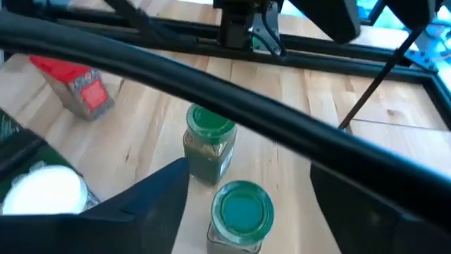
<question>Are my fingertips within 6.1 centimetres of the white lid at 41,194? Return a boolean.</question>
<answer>False</answer>
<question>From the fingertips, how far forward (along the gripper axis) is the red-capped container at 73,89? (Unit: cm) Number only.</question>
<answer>16.7</answer>
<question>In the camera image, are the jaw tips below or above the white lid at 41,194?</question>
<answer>Above</answer>
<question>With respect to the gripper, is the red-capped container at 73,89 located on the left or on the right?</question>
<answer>left</answer>
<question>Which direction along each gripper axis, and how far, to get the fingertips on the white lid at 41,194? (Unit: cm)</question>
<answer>13.7 to the left, 3.9 down, 3.0 forward</answer>
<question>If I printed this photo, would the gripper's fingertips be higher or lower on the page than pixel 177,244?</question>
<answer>Higher</answer>
